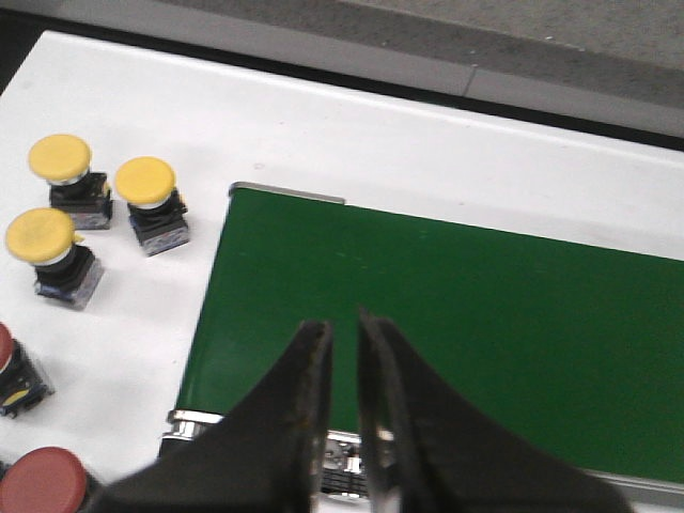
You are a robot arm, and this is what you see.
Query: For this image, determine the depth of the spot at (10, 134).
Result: 44.1 centimetres
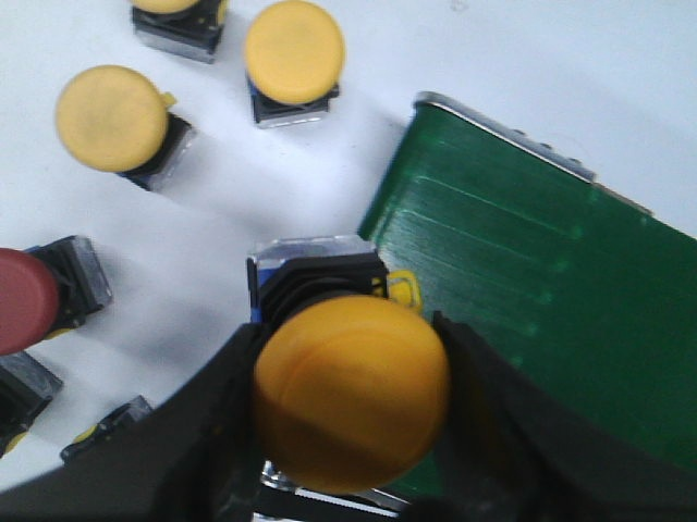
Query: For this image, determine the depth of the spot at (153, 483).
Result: 6.1 centimetres
